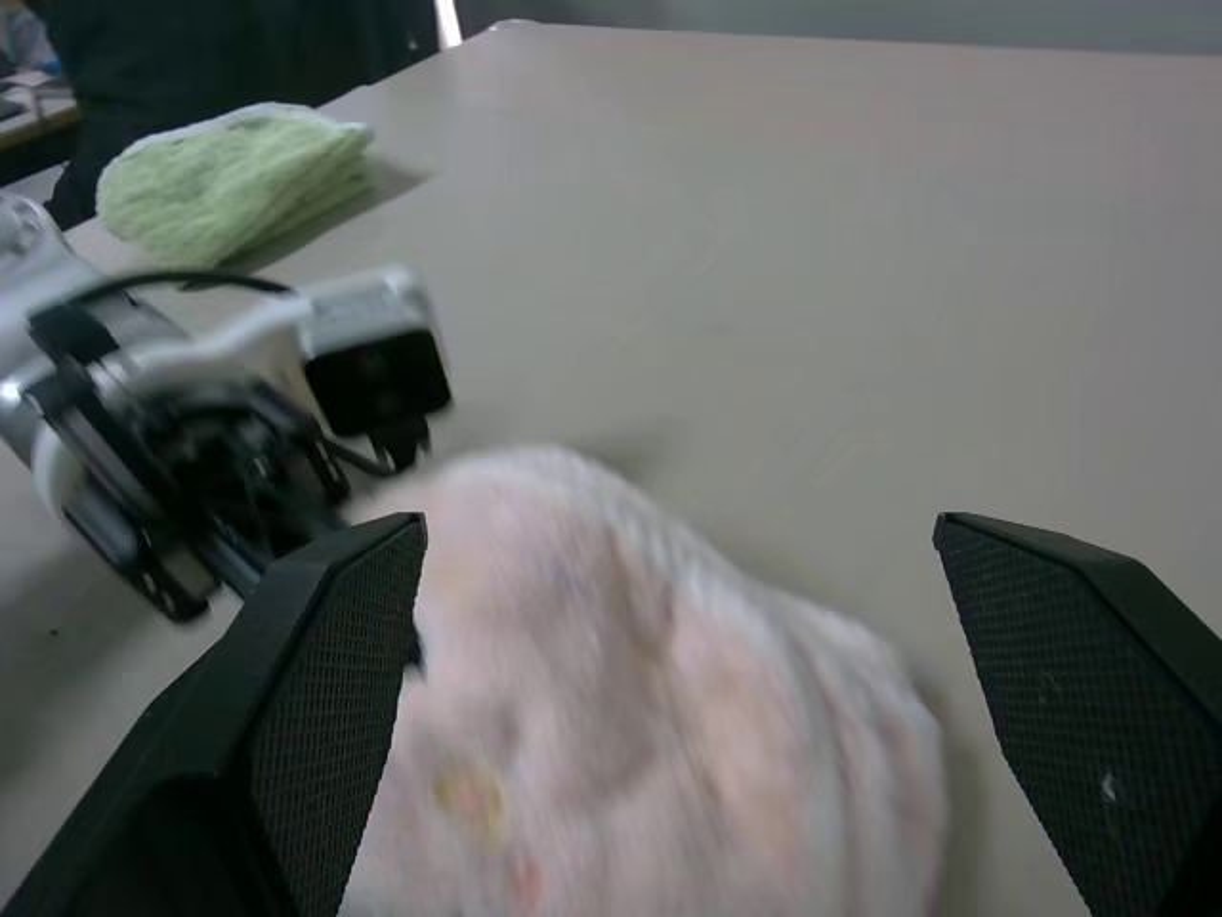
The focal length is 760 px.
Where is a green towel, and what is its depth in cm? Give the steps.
Position in the image: (197, 195)
Opposite edges: (106, 224), (368, 144)
Apparent size = √((368 − 106)² + (224 − 144)²) = 274 px
Real size ≈ 16.5 cm
Depth = focal length × real size ÷ apparent size = 760 × 16.5 ÷ 274 = 45.8 cm
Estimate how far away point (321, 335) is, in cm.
21.8
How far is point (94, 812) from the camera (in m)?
0.055
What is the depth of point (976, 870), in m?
0.158
